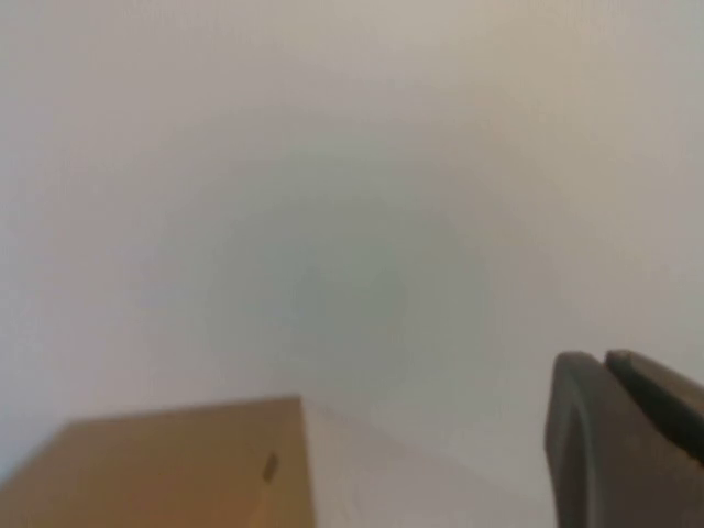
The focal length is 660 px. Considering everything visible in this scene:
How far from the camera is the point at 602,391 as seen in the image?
9.6cm

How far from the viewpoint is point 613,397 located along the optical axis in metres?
0.10

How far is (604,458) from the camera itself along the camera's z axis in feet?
0.26

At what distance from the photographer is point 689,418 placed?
0.294ft

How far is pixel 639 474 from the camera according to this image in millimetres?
75

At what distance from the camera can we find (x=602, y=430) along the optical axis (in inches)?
3.38

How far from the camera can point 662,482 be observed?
0.07 m

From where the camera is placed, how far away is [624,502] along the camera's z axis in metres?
0.07

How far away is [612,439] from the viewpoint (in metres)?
0.08
